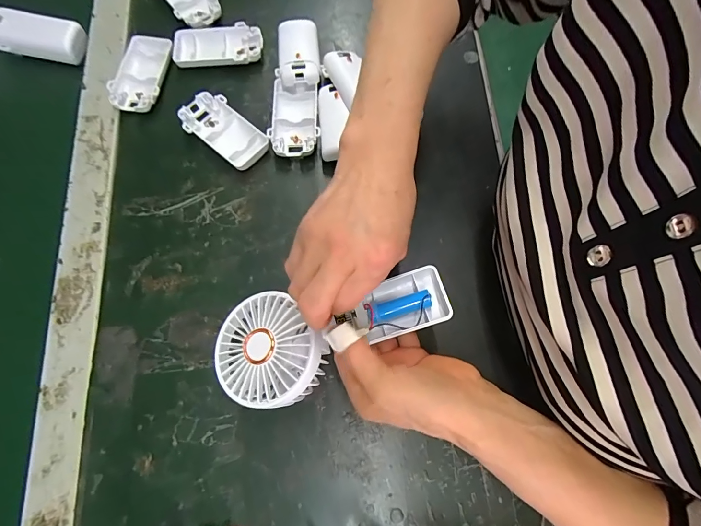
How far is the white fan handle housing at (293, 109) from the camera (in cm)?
37.6
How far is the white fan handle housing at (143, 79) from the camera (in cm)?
39.1
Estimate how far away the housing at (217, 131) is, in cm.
37.3
